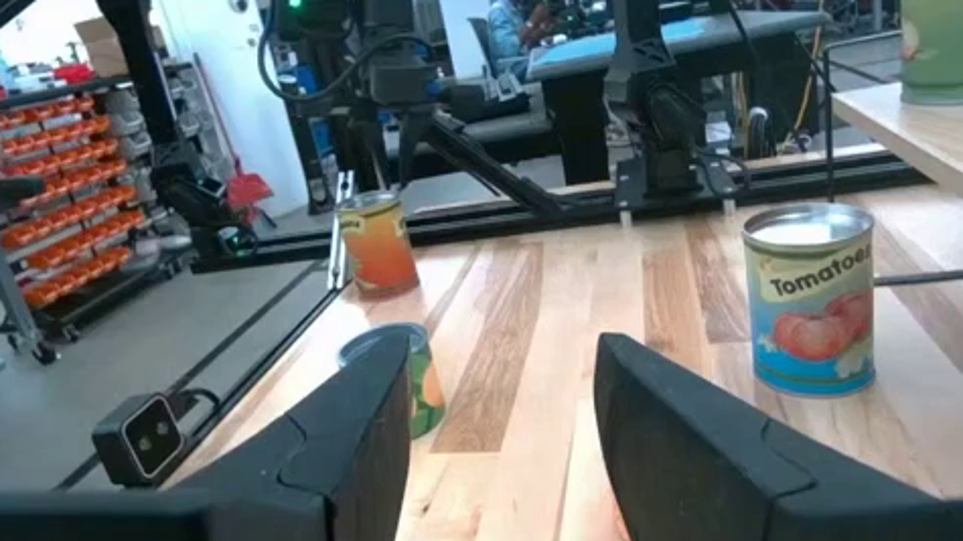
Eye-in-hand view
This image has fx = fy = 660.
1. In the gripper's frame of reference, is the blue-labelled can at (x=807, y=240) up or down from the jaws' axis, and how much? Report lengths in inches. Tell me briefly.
It's 2.5 in down in the gripper's frame.
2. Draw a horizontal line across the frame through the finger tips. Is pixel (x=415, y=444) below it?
Yes.
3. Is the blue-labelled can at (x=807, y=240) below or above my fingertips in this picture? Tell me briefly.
In the picture, the blue-labelled can at (x=807, y=240) is above the fingertips.
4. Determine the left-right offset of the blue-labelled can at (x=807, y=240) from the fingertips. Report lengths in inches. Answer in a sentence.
Laterally, the blue-labelled can at (x=807, y=240) lies away from the gripper tips by 7.4 in to the right.
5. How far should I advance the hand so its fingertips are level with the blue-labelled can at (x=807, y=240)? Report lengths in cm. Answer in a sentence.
Along where the gripper points, the separation between its tips and the blue-labelled can at (x=807, y=240) is 24.4 cm.
